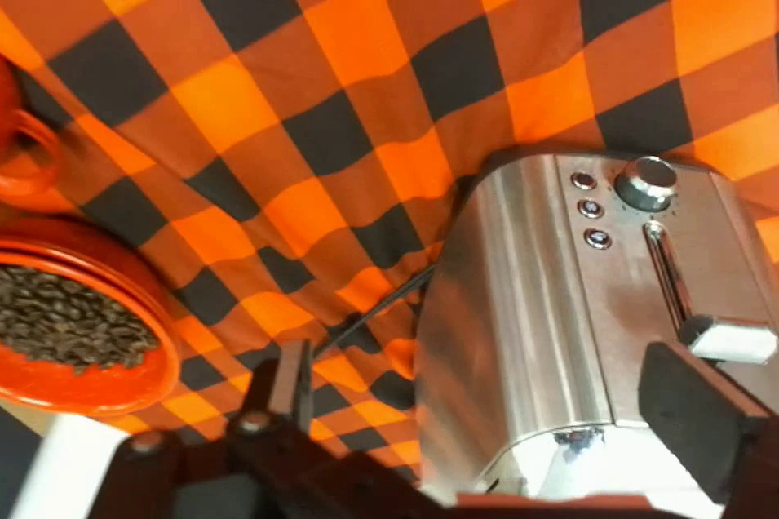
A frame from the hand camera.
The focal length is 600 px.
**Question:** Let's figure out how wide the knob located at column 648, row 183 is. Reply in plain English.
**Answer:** It's about 1.0 in across.

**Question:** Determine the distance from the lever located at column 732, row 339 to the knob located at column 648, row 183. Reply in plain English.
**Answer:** The distance is about 3.2 in.

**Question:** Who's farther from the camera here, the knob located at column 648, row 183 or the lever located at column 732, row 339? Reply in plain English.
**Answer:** The knob is the farther one.

